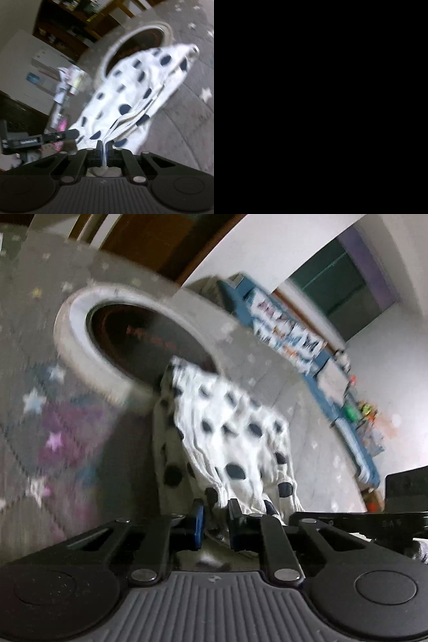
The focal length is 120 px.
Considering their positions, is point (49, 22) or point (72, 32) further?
point (72, 32)

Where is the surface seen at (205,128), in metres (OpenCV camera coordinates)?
(0.123, 0.024, 0.114)

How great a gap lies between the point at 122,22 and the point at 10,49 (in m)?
3.272

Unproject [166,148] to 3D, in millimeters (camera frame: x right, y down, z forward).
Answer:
(81, 55, 145)

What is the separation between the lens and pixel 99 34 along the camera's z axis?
2545mm

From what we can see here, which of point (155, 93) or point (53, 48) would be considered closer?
point (155, 93)

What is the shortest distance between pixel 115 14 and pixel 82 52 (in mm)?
1856

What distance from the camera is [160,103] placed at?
17.6 centimetres

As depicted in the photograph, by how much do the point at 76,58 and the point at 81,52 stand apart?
13.51 inches

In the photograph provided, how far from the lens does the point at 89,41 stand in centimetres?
351.3

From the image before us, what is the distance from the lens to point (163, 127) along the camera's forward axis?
0.539 ft

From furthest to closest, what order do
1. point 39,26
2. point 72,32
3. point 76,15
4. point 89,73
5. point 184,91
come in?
point 72,32 > point 39,26 > point 76,15 > point 89,73 > point 184,91

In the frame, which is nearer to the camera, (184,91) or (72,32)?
(184,91)

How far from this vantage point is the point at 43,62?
2904 millimetres

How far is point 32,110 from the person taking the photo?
3.181 m

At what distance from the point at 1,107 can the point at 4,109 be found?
0.130 metres

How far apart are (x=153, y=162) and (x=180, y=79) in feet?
0.507

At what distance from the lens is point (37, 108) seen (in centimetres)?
327.0

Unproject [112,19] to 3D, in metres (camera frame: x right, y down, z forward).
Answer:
(0.131, -1.769, 2.004)

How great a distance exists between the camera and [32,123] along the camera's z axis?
317.5 centimetres

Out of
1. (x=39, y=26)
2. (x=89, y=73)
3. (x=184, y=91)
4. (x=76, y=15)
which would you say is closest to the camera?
(x=184, y=91)

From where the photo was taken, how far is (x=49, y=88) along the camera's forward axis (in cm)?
340.1

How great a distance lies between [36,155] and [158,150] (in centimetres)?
24.6
